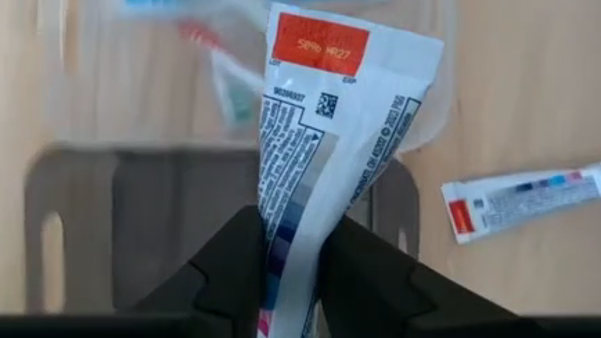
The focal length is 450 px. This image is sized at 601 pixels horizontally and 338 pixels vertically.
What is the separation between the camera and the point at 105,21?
0.936 feet

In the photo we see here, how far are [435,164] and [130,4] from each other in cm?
19.8

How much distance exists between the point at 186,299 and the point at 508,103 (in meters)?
0.267

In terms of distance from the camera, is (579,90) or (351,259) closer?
(351,259)

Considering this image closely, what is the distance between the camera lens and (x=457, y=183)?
0.286 meters

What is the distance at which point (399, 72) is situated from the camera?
0.283 feet

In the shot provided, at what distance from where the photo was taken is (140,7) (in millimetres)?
202

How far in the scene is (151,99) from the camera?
28.8cm

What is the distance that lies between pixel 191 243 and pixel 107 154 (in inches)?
3.29

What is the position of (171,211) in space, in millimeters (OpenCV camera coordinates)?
(-87, 28, 294)

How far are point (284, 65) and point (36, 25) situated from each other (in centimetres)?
27.6

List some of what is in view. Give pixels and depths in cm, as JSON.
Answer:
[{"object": "white mini toothpaste tube", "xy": [335, 107], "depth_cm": 8.9}]

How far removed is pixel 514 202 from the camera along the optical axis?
10.82 inches

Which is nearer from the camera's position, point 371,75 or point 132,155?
point 371,75

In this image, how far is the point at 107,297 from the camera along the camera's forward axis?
29.9 cm

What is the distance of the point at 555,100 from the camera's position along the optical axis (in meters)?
0.282

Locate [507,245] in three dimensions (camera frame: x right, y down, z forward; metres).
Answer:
(0.125, 0.046, 0.290)

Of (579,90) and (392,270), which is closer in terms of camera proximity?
(392,270)
